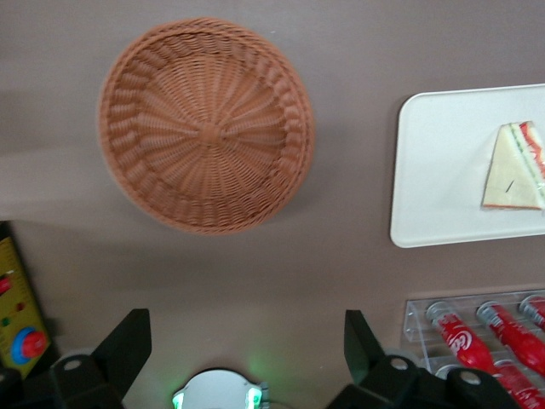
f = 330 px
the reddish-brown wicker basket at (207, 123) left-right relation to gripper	left
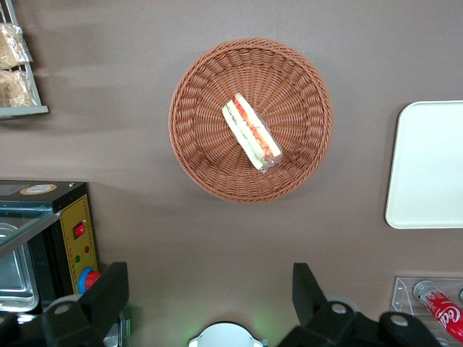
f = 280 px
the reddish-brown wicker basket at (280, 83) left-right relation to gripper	right
